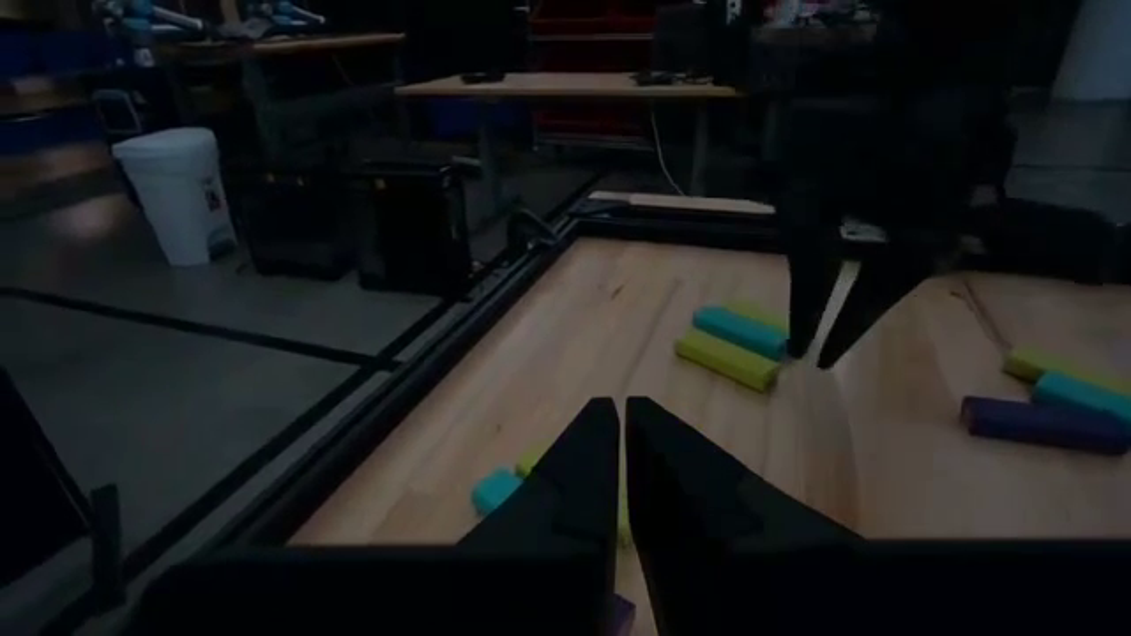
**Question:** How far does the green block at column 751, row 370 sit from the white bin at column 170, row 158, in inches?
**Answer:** about 124.9 inches

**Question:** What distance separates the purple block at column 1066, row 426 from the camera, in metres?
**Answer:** about 0.327 metres

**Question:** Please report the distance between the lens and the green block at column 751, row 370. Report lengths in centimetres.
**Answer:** about 39.6 centimetres

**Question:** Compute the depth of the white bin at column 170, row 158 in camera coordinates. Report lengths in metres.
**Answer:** about 2.696 metres

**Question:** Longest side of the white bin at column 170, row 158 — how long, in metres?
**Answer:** about 0.645 metres

